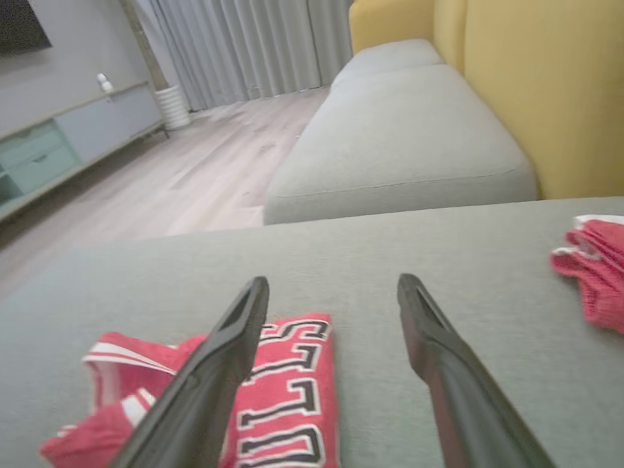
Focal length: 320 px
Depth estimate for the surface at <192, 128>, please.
Around 3237 millimetres.
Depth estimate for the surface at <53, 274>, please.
Around 550 millimetres.
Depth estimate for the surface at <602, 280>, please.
Around 237 millimetres.
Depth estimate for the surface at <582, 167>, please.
Around 492 millimetres.
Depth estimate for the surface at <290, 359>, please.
Around 241 millimetres.
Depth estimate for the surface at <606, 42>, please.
Around 411 millimetres.
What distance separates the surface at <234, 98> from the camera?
Around 3816 millimetres.
